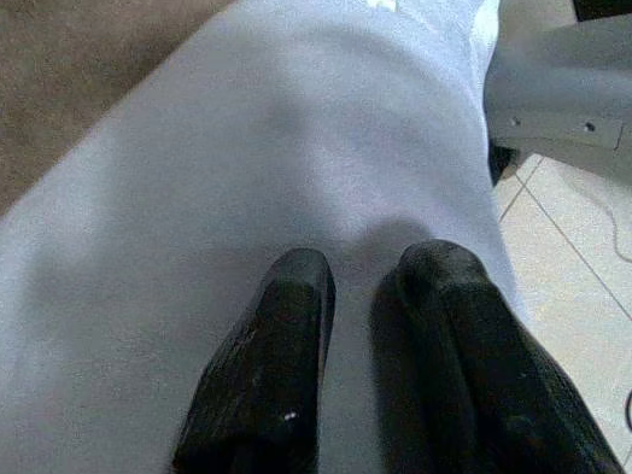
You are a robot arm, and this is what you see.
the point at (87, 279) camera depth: 0.117 m
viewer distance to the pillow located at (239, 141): 0.133 m
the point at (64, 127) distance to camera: 0.232 m
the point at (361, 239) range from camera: 0.112 m
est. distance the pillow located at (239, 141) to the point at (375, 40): 0.083 m
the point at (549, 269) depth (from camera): 0.801 m
